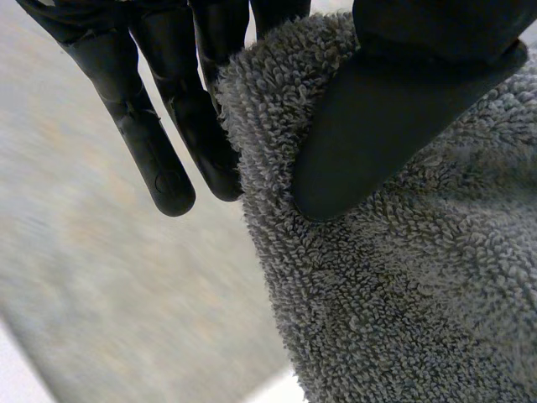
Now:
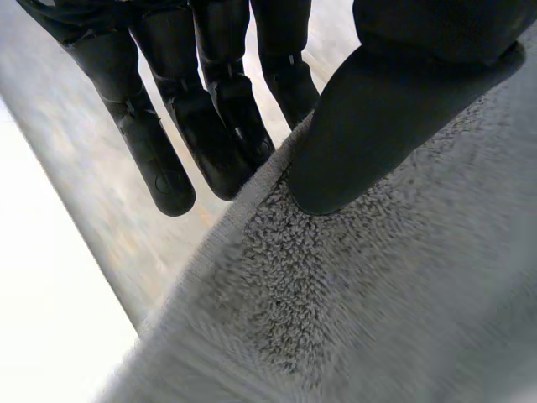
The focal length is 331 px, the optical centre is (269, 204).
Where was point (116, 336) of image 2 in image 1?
out of view
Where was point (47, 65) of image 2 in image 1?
out of view
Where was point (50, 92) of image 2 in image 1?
out of view
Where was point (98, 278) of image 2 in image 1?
out of view
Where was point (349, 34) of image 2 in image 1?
out of view
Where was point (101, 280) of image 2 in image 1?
out of view
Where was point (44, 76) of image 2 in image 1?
out of view
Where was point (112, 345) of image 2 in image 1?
out of view
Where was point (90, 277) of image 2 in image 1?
out of view
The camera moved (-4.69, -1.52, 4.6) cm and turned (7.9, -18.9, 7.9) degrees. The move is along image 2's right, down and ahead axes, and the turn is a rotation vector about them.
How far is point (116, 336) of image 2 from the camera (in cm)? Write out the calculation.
In image 1: out of view, so can't triangulate
Depth by eye ≈ 58.1 cm
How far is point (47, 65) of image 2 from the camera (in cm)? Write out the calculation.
In image 1: out of view, so can't triangulate
Depth by eye ≈ 75.9 cm
